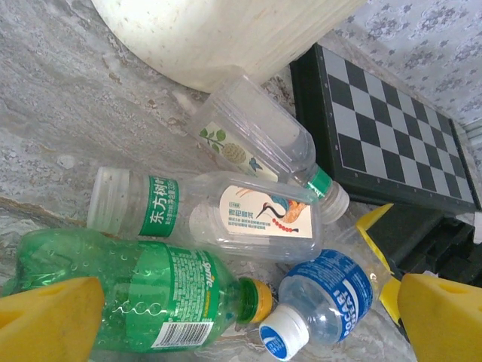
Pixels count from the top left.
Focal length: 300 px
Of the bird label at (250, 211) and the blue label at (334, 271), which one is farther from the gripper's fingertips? blue label
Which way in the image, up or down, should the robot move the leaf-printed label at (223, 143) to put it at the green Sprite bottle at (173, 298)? down
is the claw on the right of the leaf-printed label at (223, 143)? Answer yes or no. yes
